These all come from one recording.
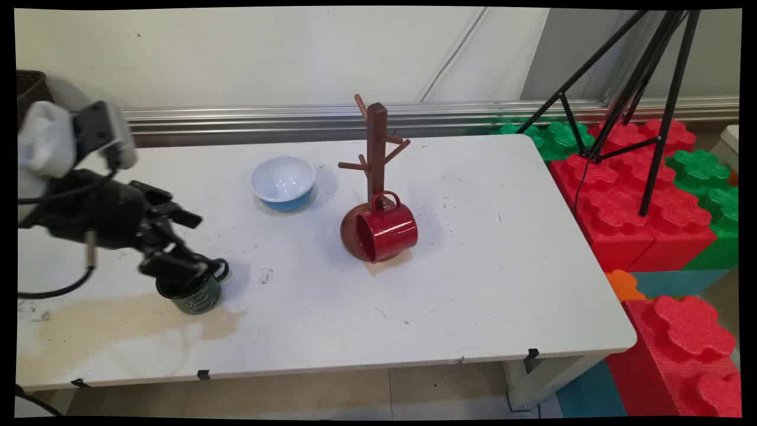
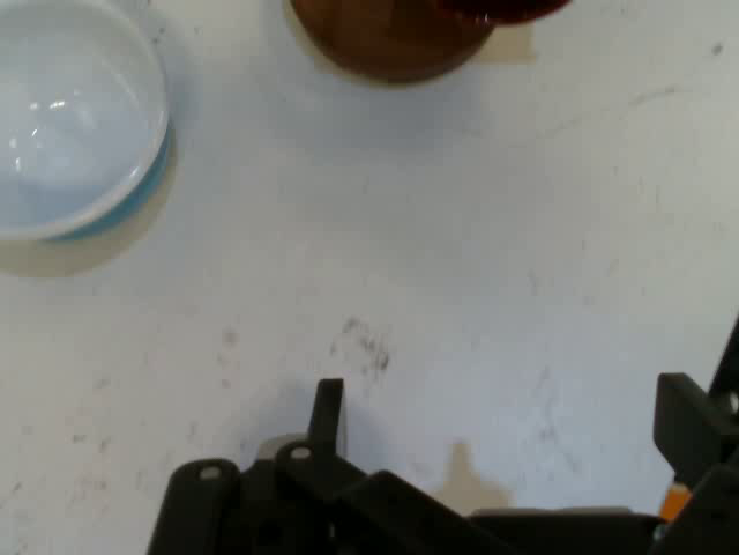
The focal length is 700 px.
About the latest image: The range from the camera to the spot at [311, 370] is 40.7 centimetres.
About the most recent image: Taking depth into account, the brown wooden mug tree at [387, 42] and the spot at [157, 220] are 18.5 centimetres apart.
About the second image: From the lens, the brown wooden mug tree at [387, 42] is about 45.3 centimetres away.
